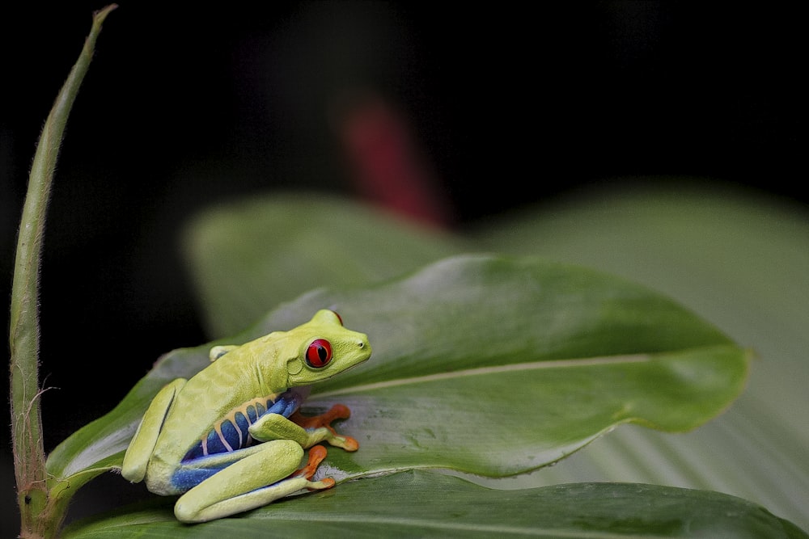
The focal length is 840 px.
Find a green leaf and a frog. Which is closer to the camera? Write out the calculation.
Green leaf: at (484, 367), depth ≈ 18.1 cm
Frog: at (247, 423), depth ≈ 15.8 cm
Depths: 15.8 < 18.1
Answer: frog
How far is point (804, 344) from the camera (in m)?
0.245
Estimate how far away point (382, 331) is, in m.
0.184
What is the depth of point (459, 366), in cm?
18.0
